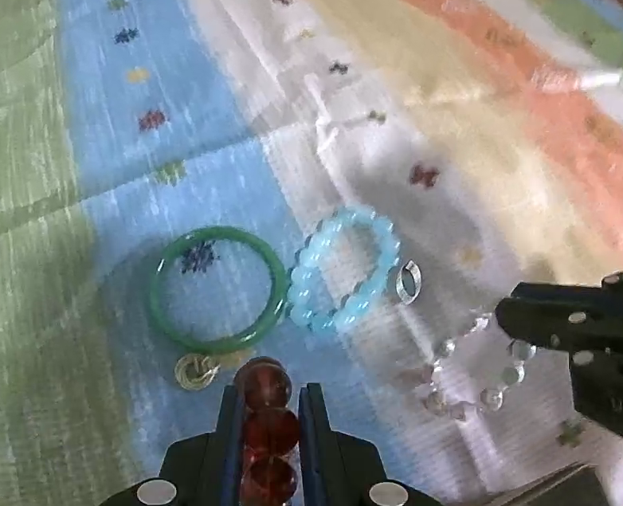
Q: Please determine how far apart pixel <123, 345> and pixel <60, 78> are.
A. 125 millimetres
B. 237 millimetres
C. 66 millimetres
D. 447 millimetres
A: B
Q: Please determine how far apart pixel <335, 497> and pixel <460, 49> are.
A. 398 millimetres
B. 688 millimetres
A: A
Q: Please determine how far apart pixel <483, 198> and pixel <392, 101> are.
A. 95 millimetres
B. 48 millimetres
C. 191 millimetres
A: A
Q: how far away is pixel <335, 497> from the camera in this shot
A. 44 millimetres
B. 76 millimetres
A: B
